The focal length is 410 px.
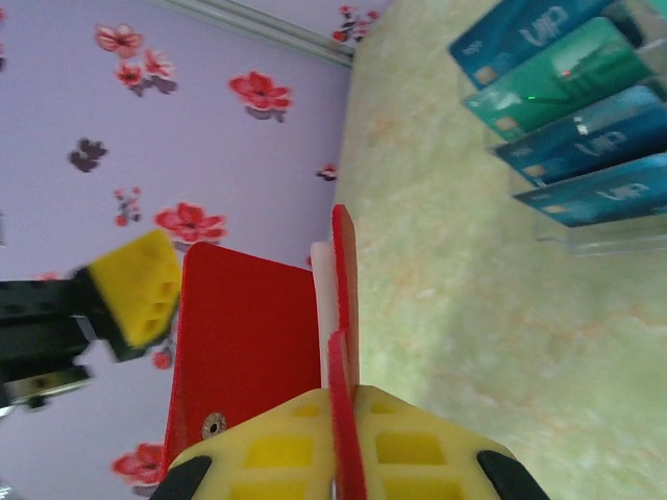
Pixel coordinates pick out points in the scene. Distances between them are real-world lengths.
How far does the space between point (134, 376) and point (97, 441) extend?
4.12 inches

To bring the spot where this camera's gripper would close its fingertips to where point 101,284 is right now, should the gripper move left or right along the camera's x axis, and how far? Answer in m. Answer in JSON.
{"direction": "left", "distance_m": 0.128}

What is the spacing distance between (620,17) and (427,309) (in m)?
0.282

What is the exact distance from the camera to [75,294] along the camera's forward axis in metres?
0.219

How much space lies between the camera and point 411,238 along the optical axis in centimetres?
45.4

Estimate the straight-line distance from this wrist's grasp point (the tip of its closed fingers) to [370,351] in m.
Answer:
0.412

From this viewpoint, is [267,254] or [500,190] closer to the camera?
[500,190]

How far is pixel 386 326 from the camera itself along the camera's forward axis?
18.60 inches

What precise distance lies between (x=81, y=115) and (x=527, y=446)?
74.1 cm

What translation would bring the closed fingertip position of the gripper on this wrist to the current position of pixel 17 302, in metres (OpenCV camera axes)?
(-0.160, -0.011, 0.106)

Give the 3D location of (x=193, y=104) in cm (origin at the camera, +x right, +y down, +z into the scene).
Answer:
(-25.0, -25.6, 70.6)

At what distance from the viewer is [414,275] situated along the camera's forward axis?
1.432 ft

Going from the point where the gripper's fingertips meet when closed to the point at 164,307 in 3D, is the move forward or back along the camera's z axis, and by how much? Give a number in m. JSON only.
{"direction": "forward", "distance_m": 0.125}

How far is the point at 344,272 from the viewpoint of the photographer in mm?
91

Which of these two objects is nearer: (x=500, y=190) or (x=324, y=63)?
(x=500, y=190)

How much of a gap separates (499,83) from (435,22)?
322 mm

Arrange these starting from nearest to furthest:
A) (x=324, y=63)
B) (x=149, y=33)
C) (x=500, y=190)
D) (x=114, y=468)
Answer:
(x=500, y=190) < (x=114, y=468) < (x=149, y=33) < (x=324, y=63)

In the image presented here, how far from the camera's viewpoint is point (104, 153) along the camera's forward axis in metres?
0.654

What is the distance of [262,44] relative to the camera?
0.752 metres

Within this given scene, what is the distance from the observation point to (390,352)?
453 mm

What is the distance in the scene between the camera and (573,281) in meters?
0.262

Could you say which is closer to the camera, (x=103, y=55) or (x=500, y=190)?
(x=500, y=190)

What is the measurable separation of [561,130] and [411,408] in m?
0.188

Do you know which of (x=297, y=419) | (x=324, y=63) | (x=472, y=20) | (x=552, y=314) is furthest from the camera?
(x=324, y=63)

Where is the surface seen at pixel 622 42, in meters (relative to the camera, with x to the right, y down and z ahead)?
(0.122, -0.089, 0.171)

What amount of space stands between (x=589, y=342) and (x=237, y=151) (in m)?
0.634

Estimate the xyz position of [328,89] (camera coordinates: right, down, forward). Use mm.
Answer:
(-15, -318, 796)
